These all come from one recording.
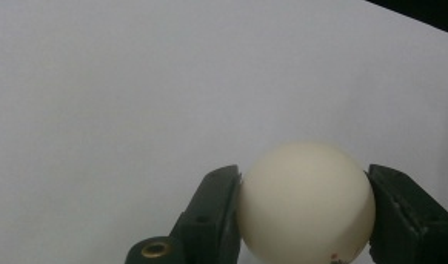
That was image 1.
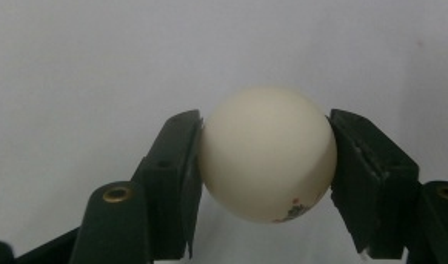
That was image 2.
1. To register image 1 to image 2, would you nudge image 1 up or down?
up
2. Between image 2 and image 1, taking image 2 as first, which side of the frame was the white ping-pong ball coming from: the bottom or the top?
the top
